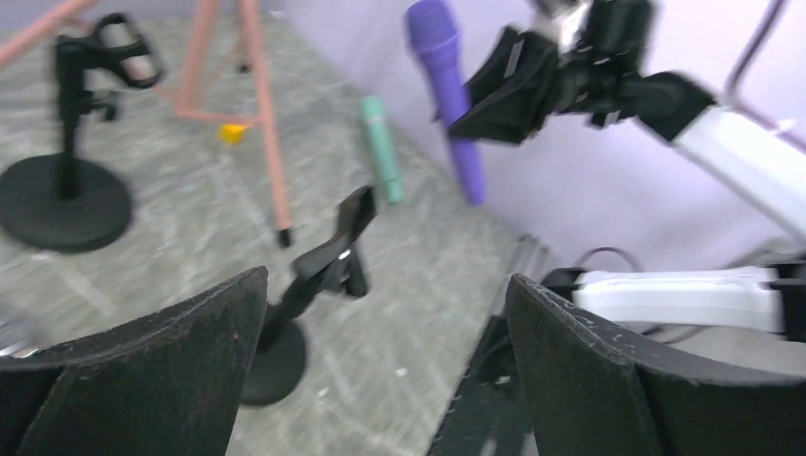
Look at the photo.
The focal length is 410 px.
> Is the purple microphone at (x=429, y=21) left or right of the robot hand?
Right
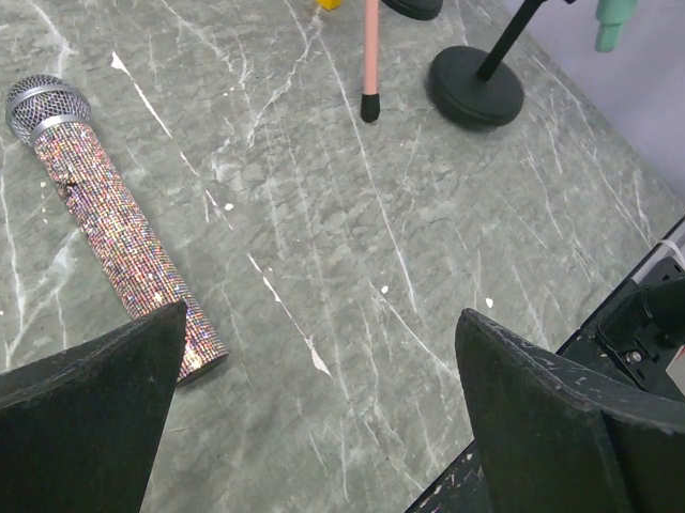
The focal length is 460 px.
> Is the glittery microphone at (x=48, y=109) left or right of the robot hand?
Left
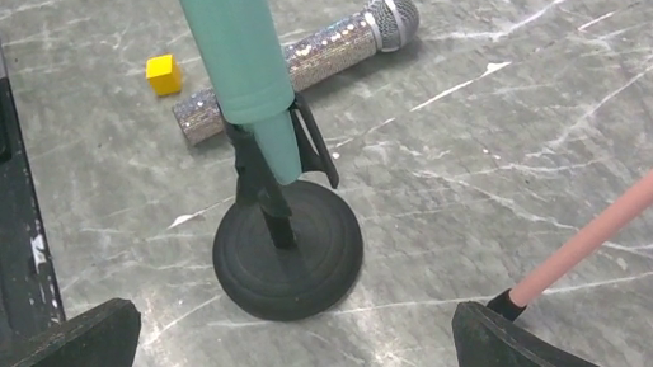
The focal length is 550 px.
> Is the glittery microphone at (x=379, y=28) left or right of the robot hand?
Right
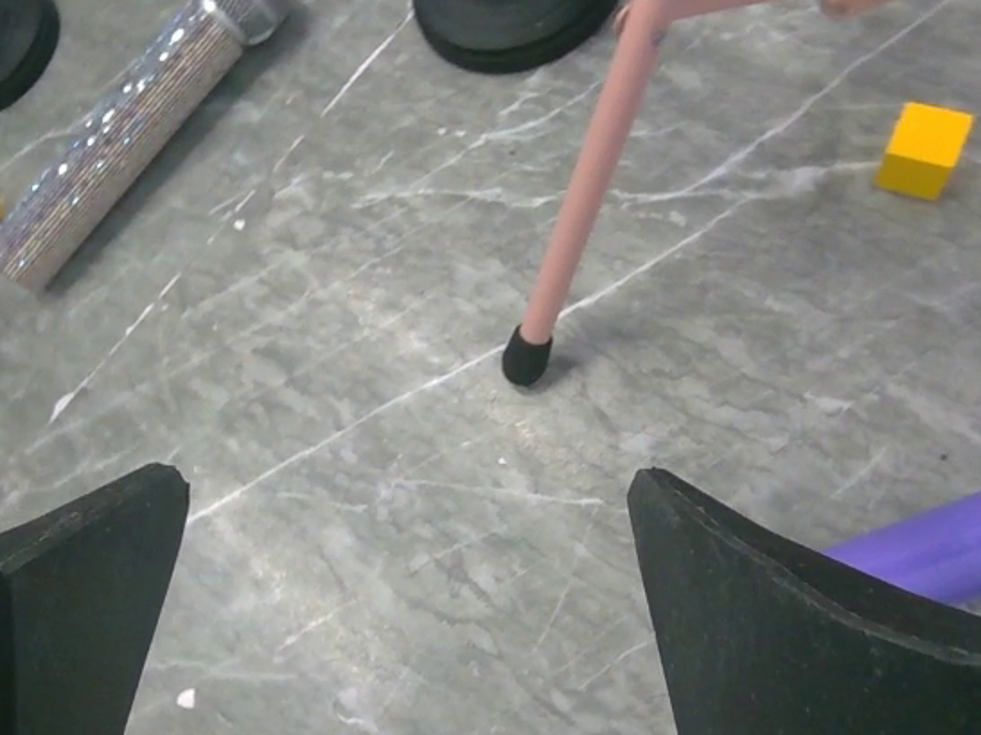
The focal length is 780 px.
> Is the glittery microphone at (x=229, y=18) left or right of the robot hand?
Left
